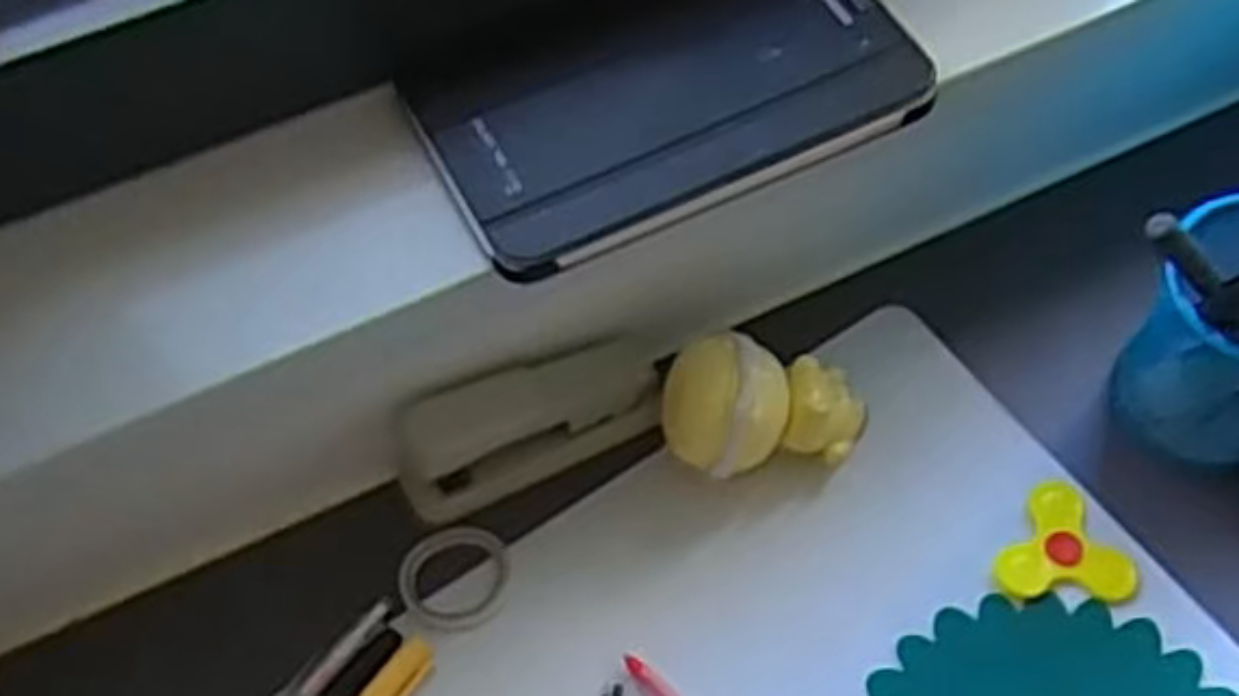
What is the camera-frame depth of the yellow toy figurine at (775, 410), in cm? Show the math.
Opposite edges: (660, 407), (867, 408)
True size parallel to the image plane ≈ 9.3 cm
Apparent size = √((867 − 660)² + (408 − 407)²) = 207 px
Focal length ≈ 1340 px
Depth = focal length × true size ÷ apparent size = 1340 × 9.3 ÷ 207 = 60.2 cm
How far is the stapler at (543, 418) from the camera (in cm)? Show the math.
Opposite edges: (398, 477), (656, 357)
True size parallel to the image plane ≈ 12.9 cm
Apparent size = √((656 − 398)² + (477 − 357)²) = 285 px
Depth = focal length × true size ÷ apparent size = 1340 × 12.9 ÷ 285 = 60.7 cm
